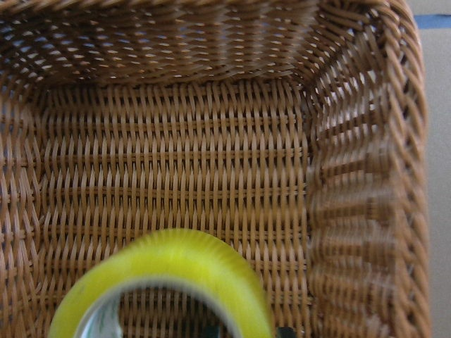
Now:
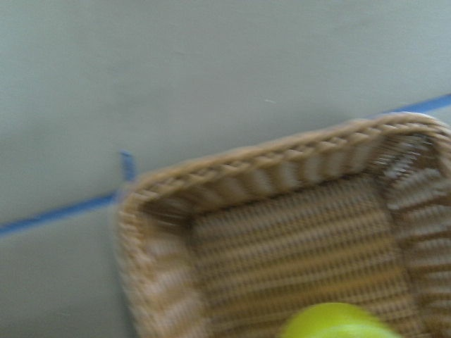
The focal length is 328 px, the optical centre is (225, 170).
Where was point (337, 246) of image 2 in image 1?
[234, 163]
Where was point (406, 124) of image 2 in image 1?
out of view
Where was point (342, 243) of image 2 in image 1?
[241, 162]
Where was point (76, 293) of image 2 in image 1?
out of view
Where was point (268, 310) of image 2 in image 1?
[125, 224]
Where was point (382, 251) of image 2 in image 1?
[290, 183]
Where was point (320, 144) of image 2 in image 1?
out of view
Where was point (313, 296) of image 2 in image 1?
[186, 220]
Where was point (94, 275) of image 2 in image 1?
out of view
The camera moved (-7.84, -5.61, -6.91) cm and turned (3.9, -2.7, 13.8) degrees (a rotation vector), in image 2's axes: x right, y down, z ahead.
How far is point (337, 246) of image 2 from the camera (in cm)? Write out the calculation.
Match in image 1: (234, 163)
Lens distortion: small
Without the rotation = (234, 163) rotated by (-3.9, 2.7, -13.8) degrees = (250, 181)
Shift in x = 250 - 337 = -87 px
Pixels from centre = 250 - 225 = 25 px
Depth = (focal length × move right - pixels from centre × move ahead) / shift = (328 × (-7.84) - 25 × (-6.91)) / (-87) = (-2571.52 - (-172.75)) / (-87) = -2398.77 / (-87) = 27.6 cm
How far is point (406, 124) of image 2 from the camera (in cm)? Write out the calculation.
Match in image 1: out of view, so can't triangulate
Estimated depth ≈ 22.2 cm
